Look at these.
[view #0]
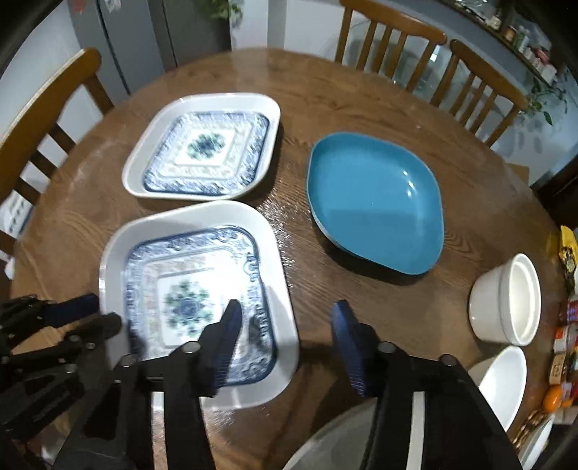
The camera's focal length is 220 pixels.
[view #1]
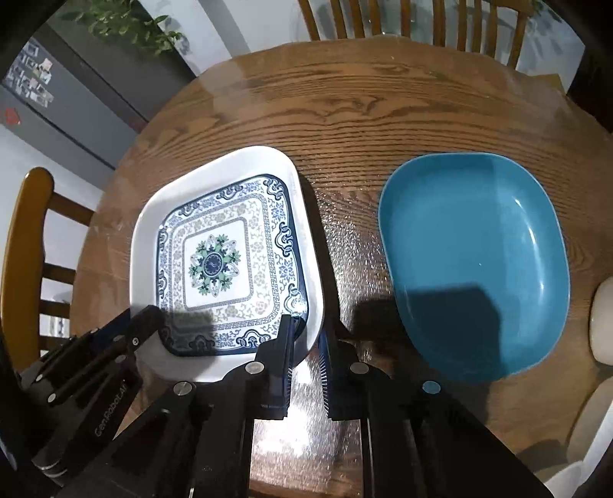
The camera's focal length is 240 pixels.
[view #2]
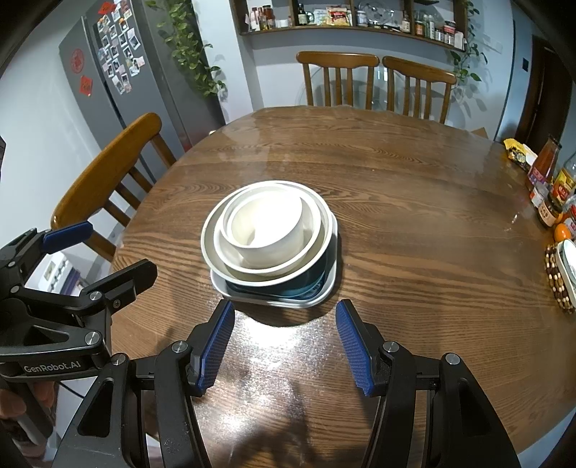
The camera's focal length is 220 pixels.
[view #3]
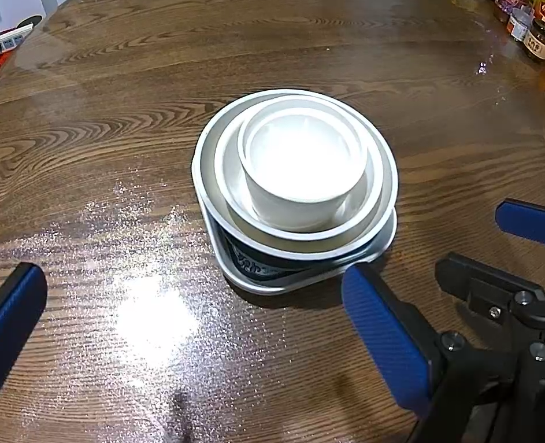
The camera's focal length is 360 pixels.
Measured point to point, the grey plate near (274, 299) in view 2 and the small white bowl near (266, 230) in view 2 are 3 inches apart.
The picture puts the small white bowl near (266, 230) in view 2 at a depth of 9 inches.
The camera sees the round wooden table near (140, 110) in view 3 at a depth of 13 inches.
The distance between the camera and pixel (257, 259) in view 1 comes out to 6 inches.
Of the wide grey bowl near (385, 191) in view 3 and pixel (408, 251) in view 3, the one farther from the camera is pixel (408, 251) in view 3.
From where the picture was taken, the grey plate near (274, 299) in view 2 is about 9 inches away.
